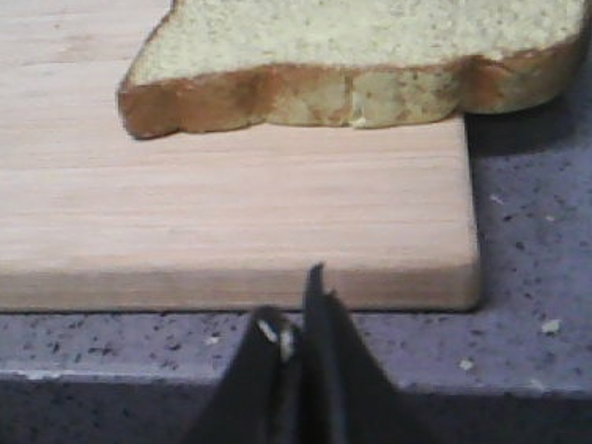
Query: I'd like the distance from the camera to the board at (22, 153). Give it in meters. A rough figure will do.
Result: About 0.24 meters.
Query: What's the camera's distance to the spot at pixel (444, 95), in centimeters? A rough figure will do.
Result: About 22 centimeters.
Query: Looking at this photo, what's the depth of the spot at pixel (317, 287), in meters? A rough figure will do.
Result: About 0.16 meters.
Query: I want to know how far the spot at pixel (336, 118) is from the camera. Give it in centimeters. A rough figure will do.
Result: About 23 centimeters.
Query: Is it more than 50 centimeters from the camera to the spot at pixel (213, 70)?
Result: No.
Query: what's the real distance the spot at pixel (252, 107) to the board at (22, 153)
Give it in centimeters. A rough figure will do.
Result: About 7 centimeters.
